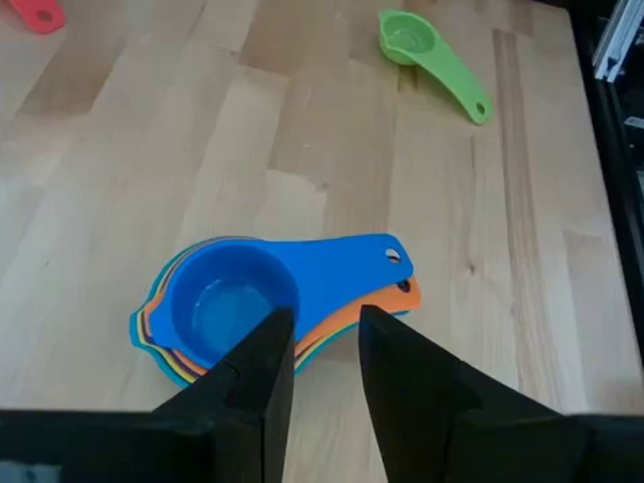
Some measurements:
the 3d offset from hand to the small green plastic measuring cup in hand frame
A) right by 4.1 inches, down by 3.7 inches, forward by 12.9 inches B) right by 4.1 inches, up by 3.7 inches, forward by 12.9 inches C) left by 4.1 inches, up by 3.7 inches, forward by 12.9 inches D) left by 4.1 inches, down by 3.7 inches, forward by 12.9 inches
B

